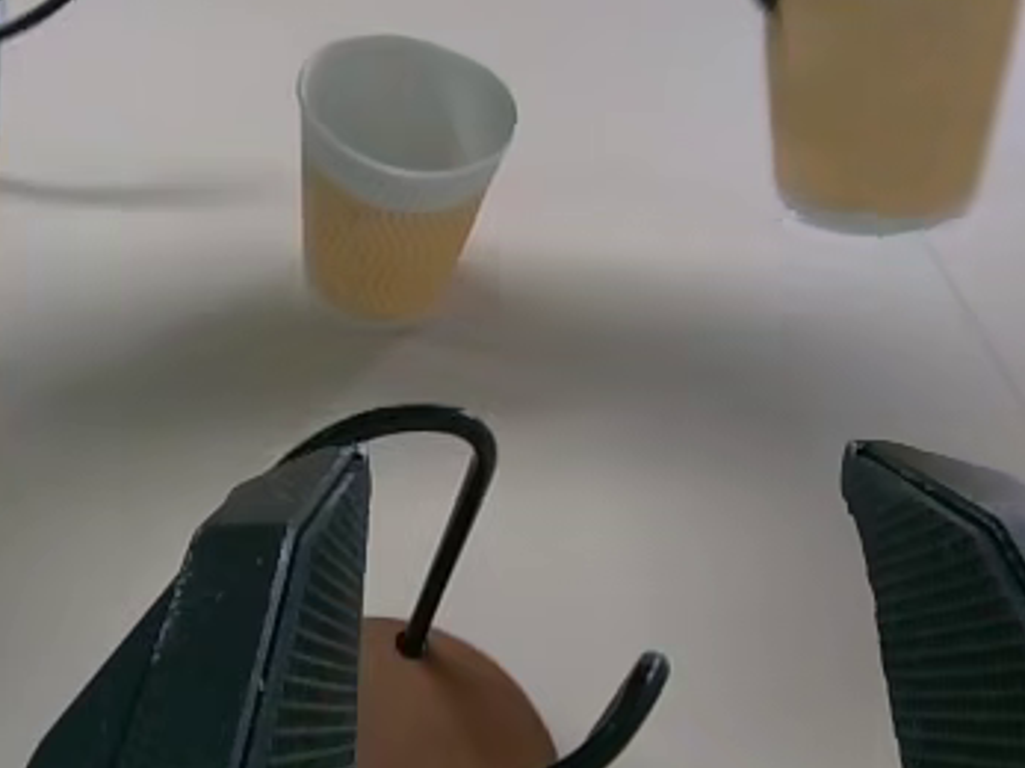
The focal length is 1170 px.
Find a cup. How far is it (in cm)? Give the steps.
Location: (412, 122)
Opposite edges: (407, 39), (407, 320)
Apparent size = 320 - 39 = 281 px
Real size ~ 9.9 cm
Depth = focal length * real size / apparent size = 1170 * 9.9 / 281 = 41.2 cm
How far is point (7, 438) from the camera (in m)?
0.36
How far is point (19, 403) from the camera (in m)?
0.37
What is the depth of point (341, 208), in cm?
38.6
